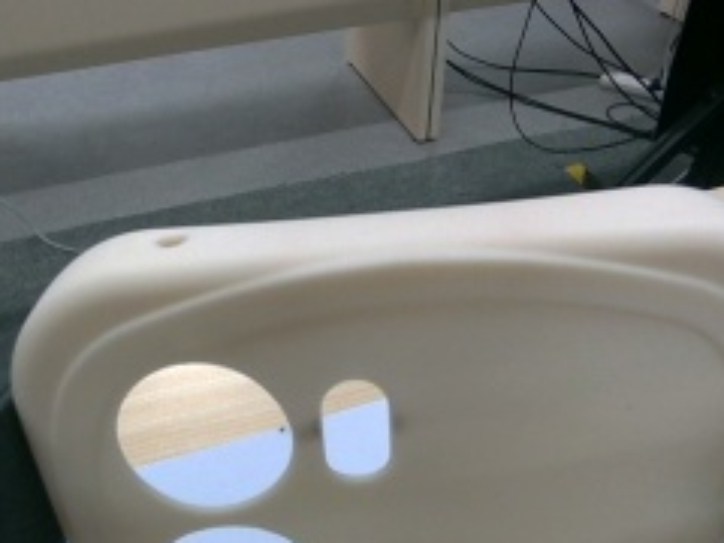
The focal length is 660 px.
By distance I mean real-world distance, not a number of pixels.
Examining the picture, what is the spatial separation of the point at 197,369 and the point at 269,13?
1288mm

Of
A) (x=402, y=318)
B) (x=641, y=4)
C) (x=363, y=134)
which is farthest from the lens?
(x=641, y=4)

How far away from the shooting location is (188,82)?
2079 mm

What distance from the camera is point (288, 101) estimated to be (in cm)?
196.9

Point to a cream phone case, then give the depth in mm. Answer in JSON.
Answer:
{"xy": [481, 363], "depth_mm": 70}

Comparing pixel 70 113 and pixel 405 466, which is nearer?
pixel 405 466

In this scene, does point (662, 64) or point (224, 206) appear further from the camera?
point (662, 64)

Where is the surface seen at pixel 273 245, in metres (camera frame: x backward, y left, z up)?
(-0.066, 0.009, 0.003)

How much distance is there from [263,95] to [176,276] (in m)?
2.04

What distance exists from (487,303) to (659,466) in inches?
1.25

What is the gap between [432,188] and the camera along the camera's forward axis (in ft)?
5.28

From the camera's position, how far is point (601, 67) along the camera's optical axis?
202.5cm

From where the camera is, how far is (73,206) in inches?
61.82

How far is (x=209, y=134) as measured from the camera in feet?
6.02

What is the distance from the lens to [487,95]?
196.2 cm

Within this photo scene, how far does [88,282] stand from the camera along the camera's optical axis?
6.4cm

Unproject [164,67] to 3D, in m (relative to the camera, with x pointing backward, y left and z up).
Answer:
(-2.171, 0.660, 0.677)

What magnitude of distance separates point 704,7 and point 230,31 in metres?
0.93
